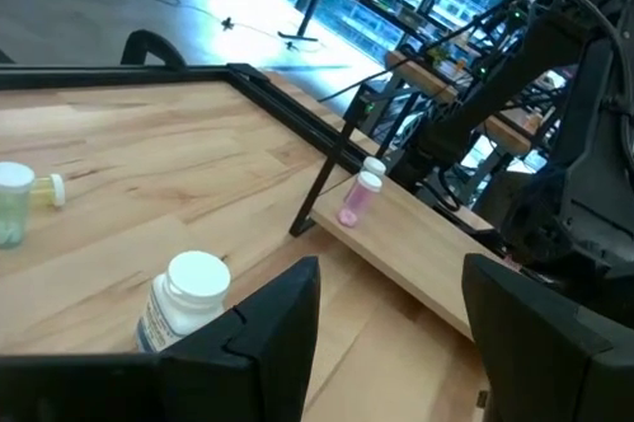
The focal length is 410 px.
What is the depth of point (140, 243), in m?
0.364
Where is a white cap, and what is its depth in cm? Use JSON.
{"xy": [9, 174], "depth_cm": 27.6}
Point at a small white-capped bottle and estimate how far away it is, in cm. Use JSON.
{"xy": [189, 289], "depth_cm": 25.0}
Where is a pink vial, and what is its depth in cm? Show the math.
Position in the image: (367, 184)
Opposite edges: (345, 225), (373, 174)
Apparent size = √((373 − 345)² + (225 − 174)²) = 58 px
Actual size ≈ 6.7 cm
Depth = focal length × actual size ÷ apparent size = 410 × 6.7 ÷ 58 = 47.4 cm
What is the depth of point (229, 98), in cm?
68.0
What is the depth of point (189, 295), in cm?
24.9
